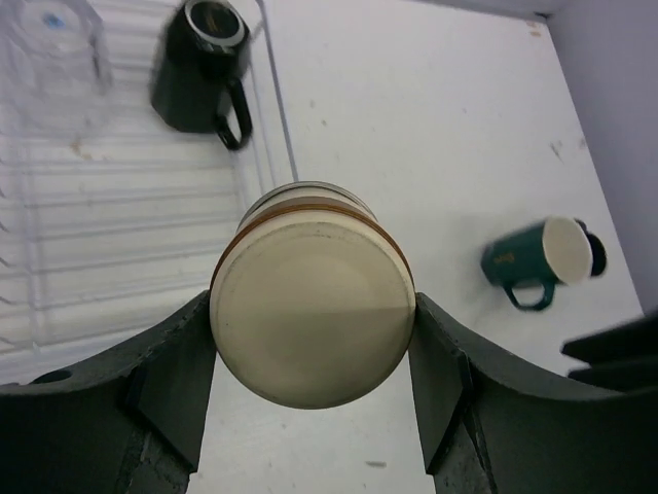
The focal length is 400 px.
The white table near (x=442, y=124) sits 586 millimetres from the camera.
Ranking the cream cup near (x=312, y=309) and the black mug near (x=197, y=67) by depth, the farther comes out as the black mug.
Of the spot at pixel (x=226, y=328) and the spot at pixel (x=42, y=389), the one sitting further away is the spot at pixel (x=226, y=328).
